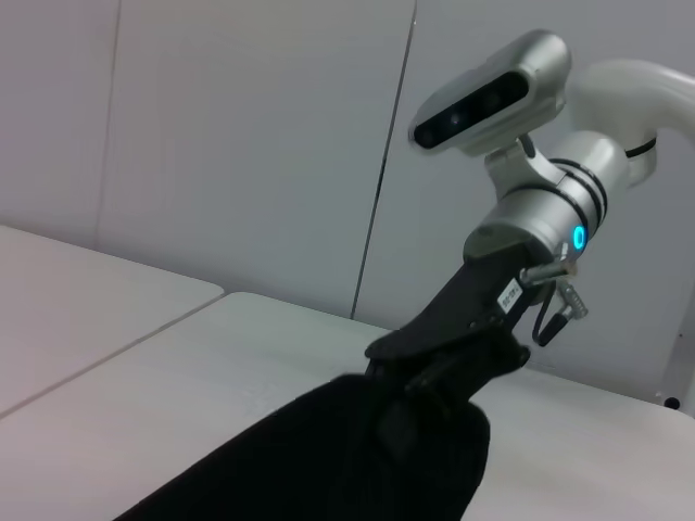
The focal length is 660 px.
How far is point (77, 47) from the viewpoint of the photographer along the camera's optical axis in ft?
2.879

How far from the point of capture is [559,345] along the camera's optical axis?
0.815 m

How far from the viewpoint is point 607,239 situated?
77.8cm

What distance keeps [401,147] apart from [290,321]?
10.00 inches

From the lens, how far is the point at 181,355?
65.1 cm

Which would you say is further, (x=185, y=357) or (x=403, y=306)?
(x=403, y=306)

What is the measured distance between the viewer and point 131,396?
55.5 cm

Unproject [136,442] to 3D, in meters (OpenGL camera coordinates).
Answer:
(-0.150, -0.132, -0.492)

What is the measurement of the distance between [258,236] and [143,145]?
0.196m

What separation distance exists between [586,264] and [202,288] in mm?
476

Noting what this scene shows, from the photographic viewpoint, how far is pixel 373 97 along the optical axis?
810 mm

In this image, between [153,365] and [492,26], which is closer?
[153,365]

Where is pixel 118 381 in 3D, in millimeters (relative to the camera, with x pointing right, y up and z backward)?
(-191, -101, -575)

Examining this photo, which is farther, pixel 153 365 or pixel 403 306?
pixel 403 306

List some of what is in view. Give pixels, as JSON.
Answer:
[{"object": "black shirt", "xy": [326, 467]}]

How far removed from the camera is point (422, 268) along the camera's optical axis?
0.841 m

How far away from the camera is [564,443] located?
2.047 feet

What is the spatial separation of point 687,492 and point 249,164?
0.605 m
